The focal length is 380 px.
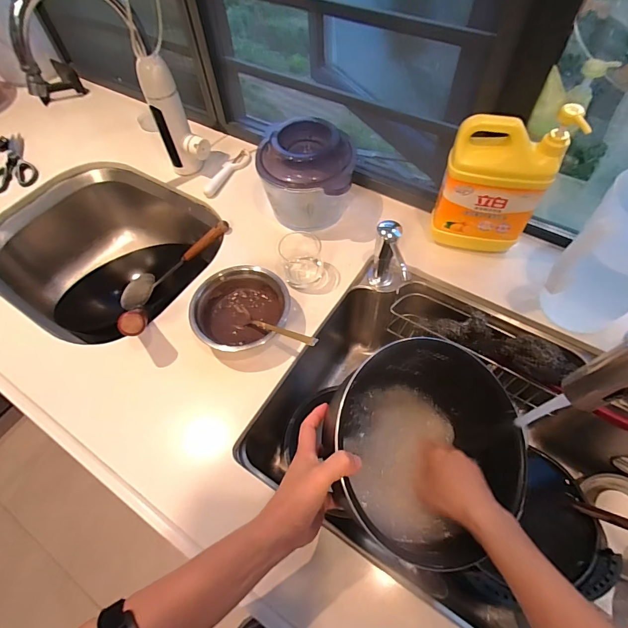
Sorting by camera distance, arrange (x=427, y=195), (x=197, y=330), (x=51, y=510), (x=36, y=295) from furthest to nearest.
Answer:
(x=51, y=510), (x=36, y=295), (x=427, y=195), (x=197, y=330)

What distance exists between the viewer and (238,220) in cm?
75.2

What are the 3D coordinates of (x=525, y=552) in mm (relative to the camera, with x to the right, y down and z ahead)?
(189, 213, 340)

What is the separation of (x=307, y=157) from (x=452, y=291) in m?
0.335

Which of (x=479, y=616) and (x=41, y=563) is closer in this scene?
(x=479, y=616)

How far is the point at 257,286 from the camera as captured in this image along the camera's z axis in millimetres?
639

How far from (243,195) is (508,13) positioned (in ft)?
1.701

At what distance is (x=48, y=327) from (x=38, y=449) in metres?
1.122

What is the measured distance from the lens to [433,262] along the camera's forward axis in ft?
2.150

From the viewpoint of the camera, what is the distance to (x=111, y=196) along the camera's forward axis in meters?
0.905

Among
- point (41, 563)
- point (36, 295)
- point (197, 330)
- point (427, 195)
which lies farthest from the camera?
point (41, 563)

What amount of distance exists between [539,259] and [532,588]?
0.535 metres

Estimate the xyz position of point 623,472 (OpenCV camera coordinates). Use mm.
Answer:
(507, 260, 622)

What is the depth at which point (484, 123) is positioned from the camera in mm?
516

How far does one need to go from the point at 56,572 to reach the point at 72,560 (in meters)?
0.052

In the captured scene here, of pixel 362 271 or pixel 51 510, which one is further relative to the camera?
pixel 51 510

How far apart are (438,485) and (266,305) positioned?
1.185 feet

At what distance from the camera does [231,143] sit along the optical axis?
88.0 centimetres

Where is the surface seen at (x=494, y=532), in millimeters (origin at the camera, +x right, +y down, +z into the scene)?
(170, 206, 359)

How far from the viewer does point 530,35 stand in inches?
18.59

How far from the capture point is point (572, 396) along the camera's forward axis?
348mm

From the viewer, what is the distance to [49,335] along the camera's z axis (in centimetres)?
62.5

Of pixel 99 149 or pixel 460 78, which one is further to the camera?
pixel 99 149
